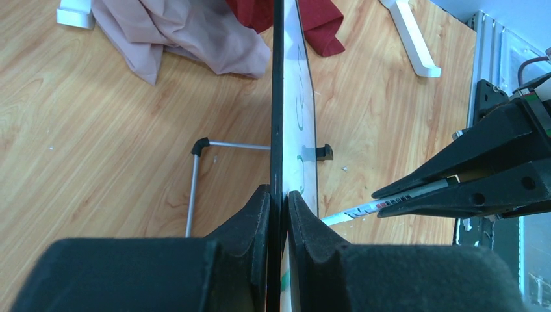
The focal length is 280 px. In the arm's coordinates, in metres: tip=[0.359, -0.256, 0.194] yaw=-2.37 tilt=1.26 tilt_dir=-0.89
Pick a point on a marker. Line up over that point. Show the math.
Marker: pixel (373, 206)
Going straight down, the gripper lands at: (235, 232)
Error right in the picture ~ 0.104 m
Error up in the picture ~ 0.016 m
Picture right, in the arm's axes = (cos(yaw), sin(yaw)) = (cos(-2.37), sin(-2.37)) = (-0.717, -0.697)
Picture up, in the arm's axes = (-sin(yaw), cos(yaw)) = (0.697, -0.717)
Move = error right * picture right + error up * picture up = 0.104 * (-0.717, -0.697) + 0.016 * (0.697, -0.717) = (-0.063, -0.084) m
New position = tip + move = (0.359, -0.256) + (-0.063, -0.084) = (0.296, -0.340) m
Length of the move = sqrt((-0.063)**2 + (-0.084)**2) = 0.105 m
Lined up to begin with (within 0.02 m)? 0.105 >= 0.02, so no
